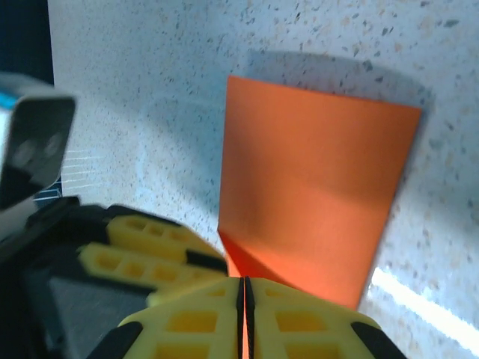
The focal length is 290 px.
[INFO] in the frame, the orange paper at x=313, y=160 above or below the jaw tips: above
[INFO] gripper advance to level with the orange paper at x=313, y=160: 6 cm
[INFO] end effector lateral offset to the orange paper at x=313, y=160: right: 3 cm
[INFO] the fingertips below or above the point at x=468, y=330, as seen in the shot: above
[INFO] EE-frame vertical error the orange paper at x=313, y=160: up: 2 cm
